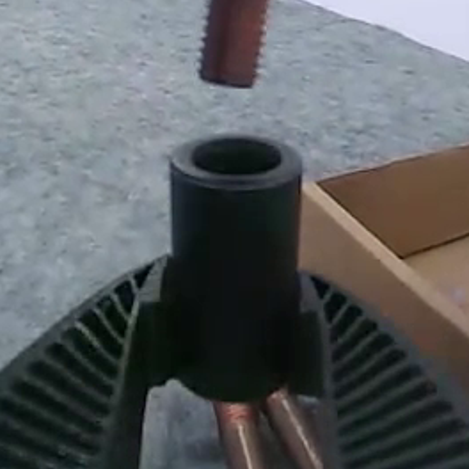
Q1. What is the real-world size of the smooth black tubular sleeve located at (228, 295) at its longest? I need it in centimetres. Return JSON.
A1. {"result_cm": 4.1}

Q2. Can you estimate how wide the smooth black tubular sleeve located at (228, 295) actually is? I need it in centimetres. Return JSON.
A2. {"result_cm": 1.9}

